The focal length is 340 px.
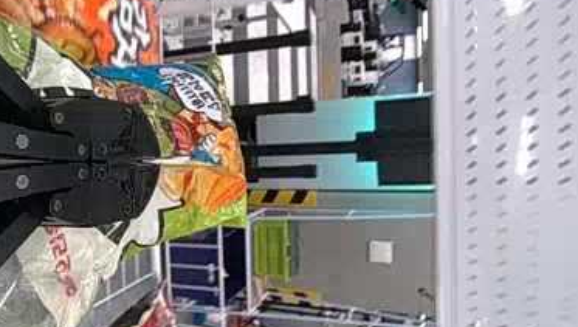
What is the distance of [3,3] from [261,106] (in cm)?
142.7

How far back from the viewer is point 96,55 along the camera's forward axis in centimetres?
27.6

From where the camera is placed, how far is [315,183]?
6.874ft

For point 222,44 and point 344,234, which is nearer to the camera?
point 222,44

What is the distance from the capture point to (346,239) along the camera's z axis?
2.034m

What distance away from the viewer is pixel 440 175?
343mm

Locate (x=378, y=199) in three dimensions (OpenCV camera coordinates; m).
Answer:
(0.525, 0.210, 2.001)

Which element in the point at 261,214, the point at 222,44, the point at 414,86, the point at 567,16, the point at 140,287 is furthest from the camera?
the point at 414,86

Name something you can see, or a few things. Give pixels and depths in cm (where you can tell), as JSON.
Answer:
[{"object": "green bag", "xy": [177, 223]}, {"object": "orange snack bag", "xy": [92, 6], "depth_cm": 26.9}]

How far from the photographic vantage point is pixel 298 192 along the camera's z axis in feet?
6.976

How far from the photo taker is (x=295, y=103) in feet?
5.182

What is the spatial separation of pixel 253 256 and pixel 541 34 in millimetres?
1649

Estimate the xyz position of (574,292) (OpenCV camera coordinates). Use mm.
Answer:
(265, 120, 324)

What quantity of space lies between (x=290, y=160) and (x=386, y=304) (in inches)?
40.03

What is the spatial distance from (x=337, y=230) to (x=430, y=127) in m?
1.013

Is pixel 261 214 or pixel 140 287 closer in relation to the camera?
pixel 140 287

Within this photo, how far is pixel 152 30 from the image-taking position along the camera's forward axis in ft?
1.162

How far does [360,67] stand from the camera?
8281 mm
